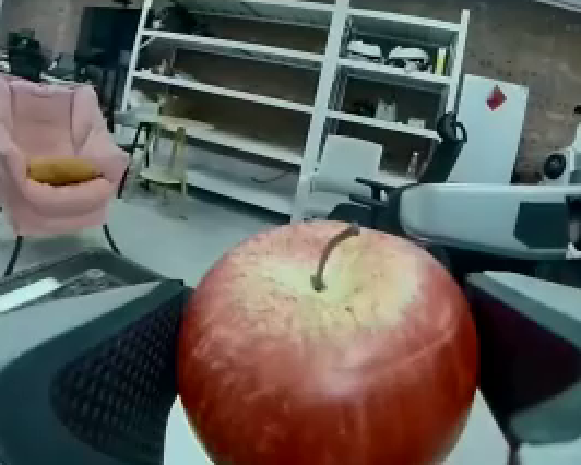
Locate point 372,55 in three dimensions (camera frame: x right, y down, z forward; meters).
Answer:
(0.653, -1.393, 2.314)

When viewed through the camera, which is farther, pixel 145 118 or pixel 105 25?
pixel 105 25

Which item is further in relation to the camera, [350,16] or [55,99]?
[350,16]

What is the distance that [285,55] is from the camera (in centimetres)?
249.7

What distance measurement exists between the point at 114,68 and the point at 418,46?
3357 mm

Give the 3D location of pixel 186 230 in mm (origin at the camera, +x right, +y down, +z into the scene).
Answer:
(-752, 4, 2439)

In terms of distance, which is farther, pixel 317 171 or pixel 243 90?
pixel 243 90

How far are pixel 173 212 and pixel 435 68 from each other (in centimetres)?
239.4

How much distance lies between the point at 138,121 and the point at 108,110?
3.340 feet

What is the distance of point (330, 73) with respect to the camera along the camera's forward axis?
235.1cm

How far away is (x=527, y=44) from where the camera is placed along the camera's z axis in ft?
7.558

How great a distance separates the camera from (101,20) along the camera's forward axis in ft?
10.314

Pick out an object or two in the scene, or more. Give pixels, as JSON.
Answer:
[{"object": "apple", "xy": [328, 367]}]

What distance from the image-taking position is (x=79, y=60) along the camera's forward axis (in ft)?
11.244

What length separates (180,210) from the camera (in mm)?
2698

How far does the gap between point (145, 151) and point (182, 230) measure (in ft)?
2.671

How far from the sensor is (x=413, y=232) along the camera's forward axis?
0.140 metres

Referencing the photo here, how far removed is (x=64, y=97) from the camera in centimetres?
166.3
